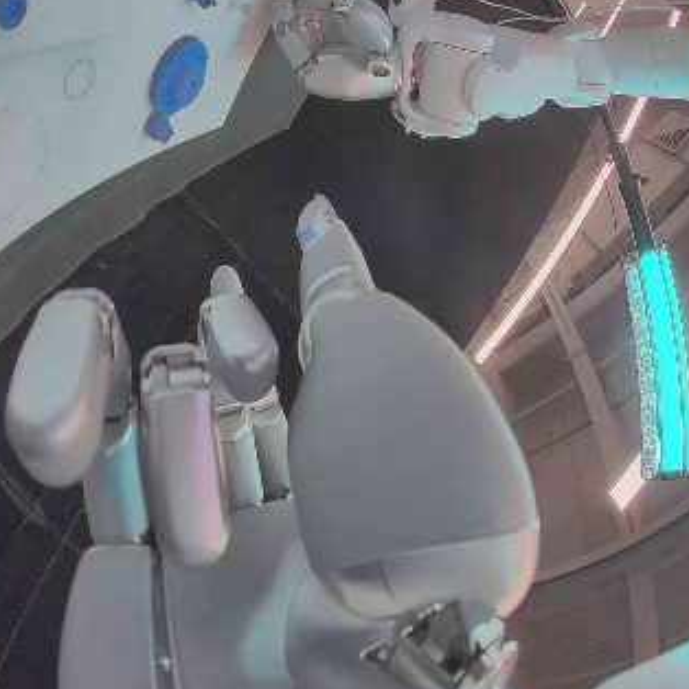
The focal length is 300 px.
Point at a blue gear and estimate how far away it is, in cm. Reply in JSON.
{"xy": [176, 75], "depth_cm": 19.7}
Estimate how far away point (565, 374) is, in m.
2.024
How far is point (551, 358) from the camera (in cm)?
219.7
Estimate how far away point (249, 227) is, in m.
1.016
